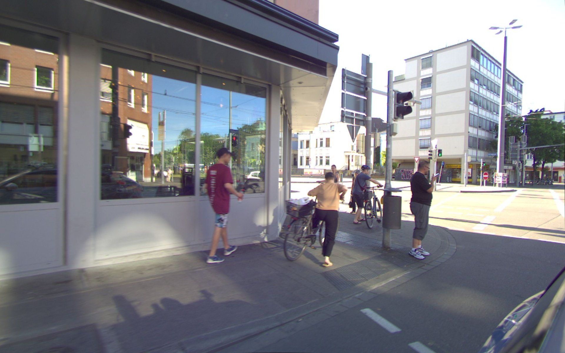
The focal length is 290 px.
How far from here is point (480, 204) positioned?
1338cm

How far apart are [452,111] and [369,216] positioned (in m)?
42.5

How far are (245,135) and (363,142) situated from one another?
182 ft

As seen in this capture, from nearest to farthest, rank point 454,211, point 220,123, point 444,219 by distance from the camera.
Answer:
1. point 444,219
2. point 454,211
3. point 220,123

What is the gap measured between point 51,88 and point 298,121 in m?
7.50

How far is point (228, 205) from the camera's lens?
454 centimetres

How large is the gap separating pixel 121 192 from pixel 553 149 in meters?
64.7

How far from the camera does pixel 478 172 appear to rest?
4316cm

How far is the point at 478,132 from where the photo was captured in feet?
141

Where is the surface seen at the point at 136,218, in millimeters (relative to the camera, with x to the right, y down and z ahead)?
(-2154, 665, 4429)

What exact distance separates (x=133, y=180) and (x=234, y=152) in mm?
5347

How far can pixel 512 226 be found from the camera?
838 centimetres

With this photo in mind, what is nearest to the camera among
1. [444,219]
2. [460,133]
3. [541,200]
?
[444,219]

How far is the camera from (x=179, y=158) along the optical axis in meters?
19.9

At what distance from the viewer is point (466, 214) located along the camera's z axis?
1095cm

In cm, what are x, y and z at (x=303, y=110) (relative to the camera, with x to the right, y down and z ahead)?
(76, -182, 879)

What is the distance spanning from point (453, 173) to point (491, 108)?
11816 mm

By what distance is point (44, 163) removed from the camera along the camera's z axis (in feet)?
32.1

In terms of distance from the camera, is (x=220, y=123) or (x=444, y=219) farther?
(x=220, y=123)

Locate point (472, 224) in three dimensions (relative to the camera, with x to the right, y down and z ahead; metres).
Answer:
(5.76, 1.48, 8.70)

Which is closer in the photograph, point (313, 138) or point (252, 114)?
point (252, 114)

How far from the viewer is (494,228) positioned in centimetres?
807

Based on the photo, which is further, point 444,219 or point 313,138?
point 313,138
